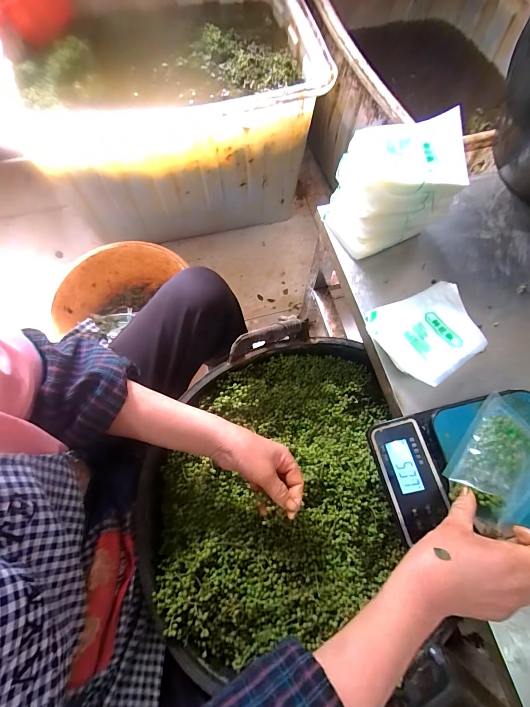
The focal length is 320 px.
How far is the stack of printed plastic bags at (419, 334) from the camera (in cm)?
46.5
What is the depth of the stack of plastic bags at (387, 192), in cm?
48.9
